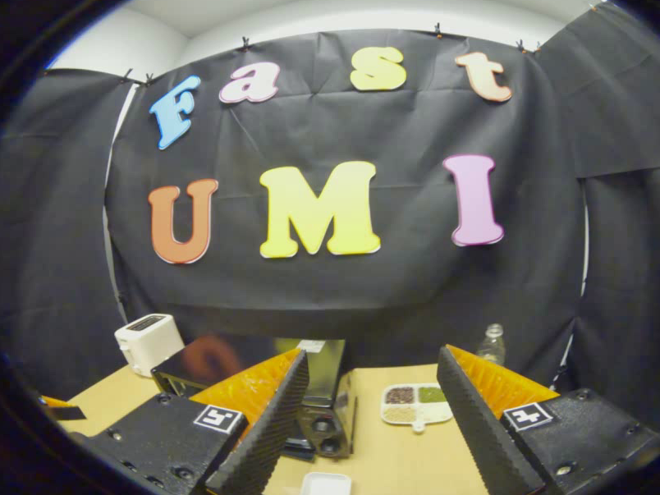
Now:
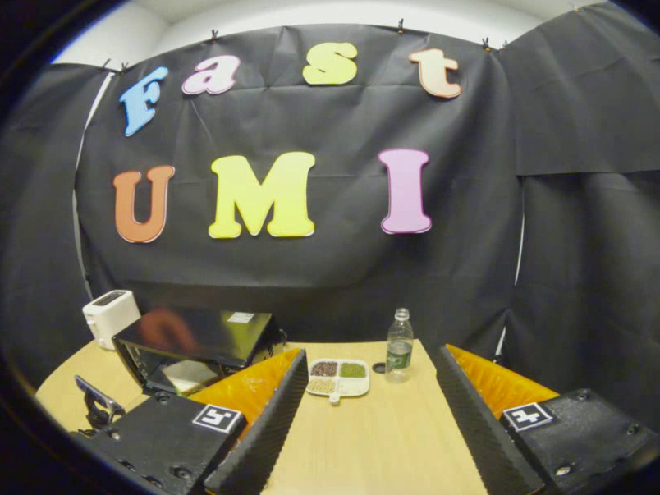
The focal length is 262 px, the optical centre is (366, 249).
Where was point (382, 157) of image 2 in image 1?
[448, 164]
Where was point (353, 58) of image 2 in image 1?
[400, 63]
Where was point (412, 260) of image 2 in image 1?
[484, 273]
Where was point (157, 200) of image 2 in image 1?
[199, 217]
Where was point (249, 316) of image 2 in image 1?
[320, 344]
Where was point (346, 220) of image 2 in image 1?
[413, 233]
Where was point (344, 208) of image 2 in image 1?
[411, 221]
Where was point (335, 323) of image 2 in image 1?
[405, 345]
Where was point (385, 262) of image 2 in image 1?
[457, 276]
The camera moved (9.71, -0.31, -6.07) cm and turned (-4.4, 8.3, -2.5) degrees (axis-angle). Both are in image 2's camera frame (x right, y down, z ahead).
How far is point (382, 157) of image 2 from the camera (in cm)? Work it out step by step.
Same point in image 1: (448, 164)
Lens distortion: too large to triangulate
Estimated depth ≈ 76.3 cm
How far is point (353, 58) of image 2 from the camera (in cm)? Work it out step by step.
Same point in image 1: (400, 63)
Lens distortion: too large to triangulate
Estimated depth ≈ 71.0 cm
